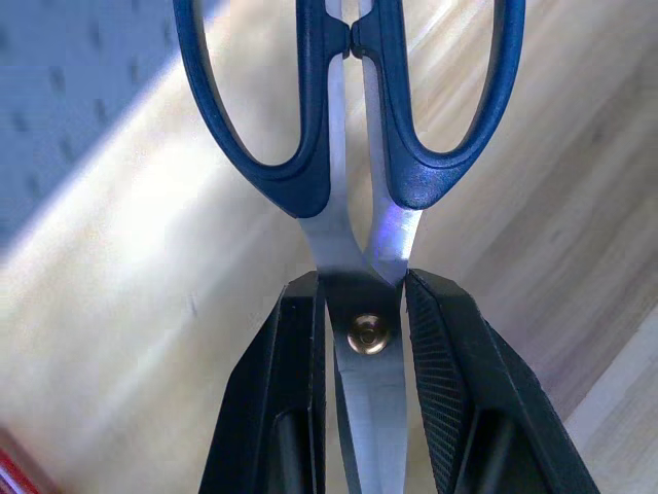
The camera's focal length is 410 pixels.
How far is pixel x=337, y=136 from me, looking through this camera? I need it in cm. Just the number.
8.7

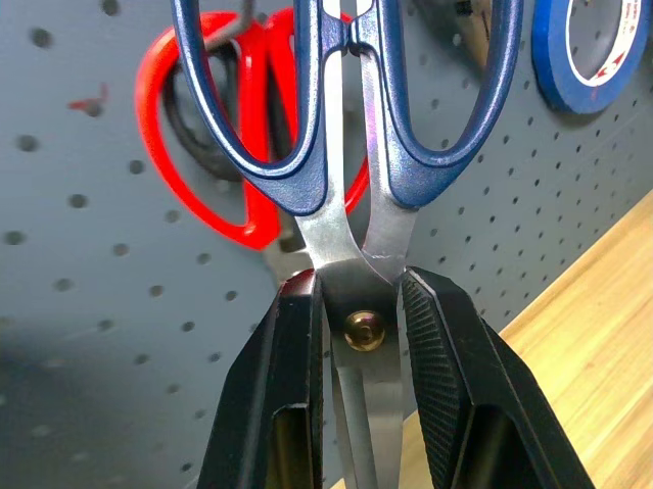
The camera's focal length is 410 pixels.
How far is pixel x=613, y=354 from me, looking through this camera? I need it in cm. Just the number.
28.4

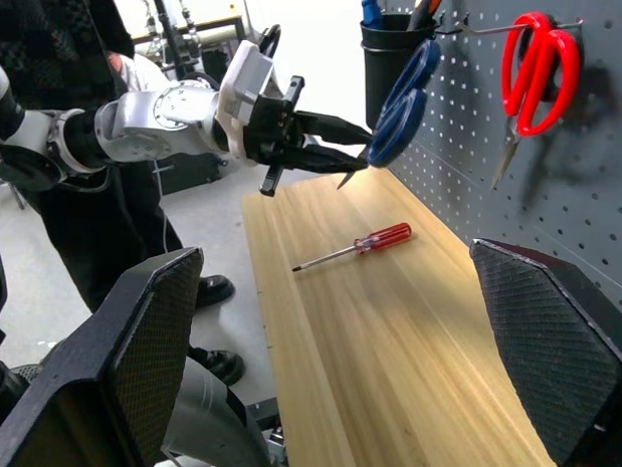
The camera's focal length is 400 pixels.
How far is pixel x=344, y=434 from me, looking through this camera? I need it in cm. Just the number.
35.6

